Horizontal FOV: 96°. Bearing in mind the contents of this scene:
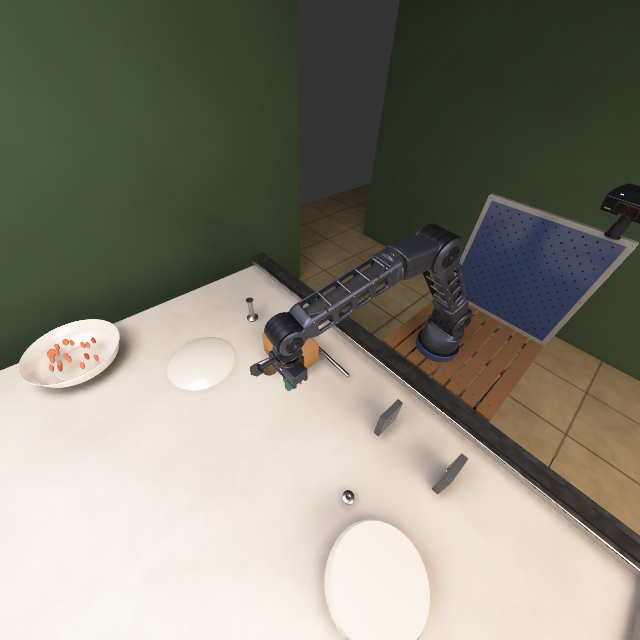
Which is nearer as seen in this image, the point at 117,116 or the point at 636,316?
the point at 117,116

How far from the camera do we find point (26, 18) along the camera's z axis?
1135mm

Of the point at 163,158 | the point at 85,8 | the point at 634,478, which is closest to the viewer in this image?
the point at 85,8

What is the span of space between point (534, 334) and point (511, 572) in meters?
1.05

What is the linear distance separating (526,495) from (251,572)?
3.014ft

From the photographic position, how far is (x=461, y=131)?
249.3 centimetres

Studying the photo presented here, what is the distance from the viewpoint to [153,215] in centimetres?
183.1

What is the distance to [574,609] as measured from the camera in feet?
2.56

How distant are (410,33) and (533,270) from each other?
2497 mm

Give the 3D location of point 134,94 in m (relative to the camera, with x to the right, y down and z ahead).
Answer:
(-0.949, -1.154, 1.463)

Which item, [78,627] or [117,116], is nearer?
[78,627]

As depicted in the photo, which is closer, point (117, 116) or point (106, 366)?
point (106, 366)

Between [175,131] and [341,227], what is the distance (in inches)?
103.32

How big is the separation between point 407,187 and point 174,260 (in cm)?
247.0

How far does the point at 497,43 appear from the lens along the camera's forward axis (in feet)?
6.81

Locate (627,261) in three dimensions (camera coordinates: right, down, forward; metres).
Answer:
(2.241, -0.426, 2.085)

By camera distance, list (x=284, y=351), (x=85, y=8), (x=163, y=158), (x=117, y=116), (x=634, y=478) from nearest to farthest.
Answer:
1. (x=284, y=351)
2. (x=85, y=8)
3. (x=117, y=116)
4. (x=163, y=158)
5. (x=634, y=478)

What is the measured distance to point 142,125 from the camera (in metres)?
1.55

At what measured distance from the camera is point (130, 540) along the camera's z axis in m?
0.85

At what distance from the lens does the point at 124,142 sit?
1540mm

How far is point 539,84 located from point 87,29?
8.856 feet

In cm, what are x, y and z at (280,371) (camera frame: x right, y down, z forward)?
(-10.4, 13.6, 75.5)

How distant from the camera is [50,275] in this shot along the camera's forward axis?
1.64m
